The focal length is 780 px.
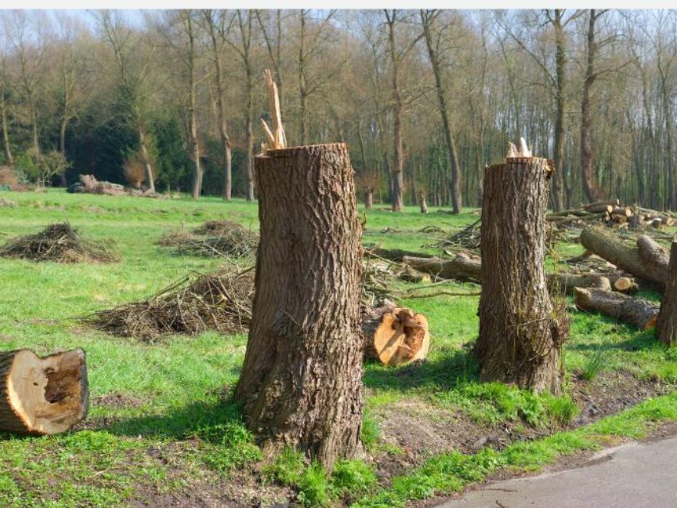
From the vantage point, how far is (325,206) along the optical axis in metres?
5.82

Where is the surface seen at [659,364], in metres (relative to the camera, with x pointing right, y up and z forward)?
(3.86, -1.33, 9.35)

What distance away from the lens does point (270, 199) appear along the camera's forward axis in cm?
589

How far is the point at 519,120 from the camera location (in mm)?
58066

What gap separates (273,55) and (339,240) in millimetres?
41348

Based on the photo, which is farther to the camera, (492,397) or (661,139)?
(661,139)

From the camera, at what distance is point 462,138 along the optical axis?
190 feet

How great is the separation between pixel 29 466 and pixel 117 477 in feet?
1.85

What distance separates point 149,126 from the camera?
54467mm

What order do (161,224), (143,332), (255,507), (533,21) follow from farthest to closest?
(533,21)
(161,224)
(143,332)
(255,507)

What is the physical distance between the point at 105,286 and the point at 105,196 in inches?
1134

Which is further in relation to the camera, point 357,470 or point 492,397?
point 492,397

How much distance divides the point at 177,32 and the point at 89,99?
13.6 metres

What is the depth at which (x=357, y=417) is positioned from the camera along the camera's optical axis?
5.98m

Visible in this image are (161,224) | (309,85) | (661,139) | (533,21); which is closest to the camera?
(161,224)

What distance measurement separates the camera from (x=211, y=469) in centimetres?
540

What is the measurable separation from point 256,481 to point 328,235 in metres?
1.85

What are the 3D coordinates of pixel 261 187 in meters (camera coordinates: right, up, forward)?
(-0.59, 0.51, 5.94)

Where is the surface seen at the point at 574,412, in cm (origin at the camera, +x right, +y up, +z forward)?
(233, -156, 769)

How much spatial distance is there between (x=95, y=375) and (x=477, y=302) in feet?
24.6

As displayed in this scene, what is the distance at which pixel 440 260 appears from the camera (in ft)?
49.9

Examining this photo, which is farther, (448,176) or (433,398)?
(448,176)

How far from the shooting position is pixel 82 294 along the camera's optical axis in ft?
39.7
